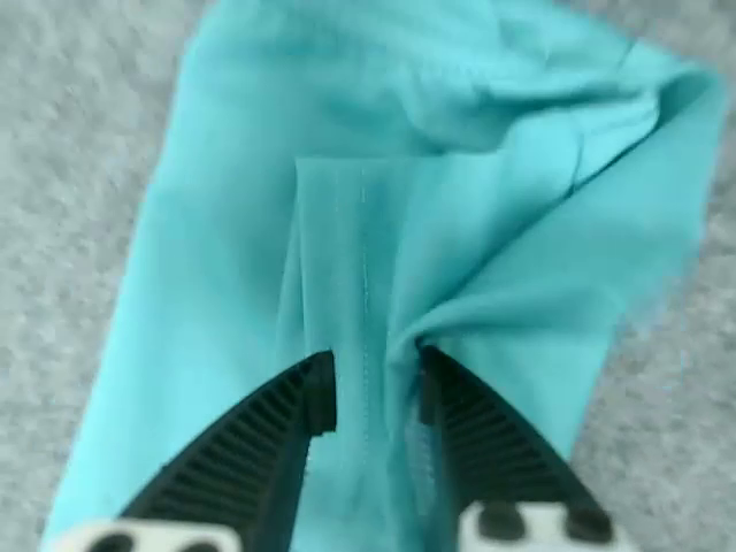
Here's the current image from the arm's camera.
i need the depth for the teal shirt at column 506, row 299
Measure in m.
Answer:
0.128 m
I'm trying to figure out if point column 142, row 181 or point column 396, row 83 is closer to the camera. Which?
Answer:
point column 396, row 83
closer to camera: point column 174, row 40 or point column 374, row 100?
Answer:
point column 374, row 100
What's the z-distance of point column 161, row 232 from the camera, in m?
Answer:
0.148 m
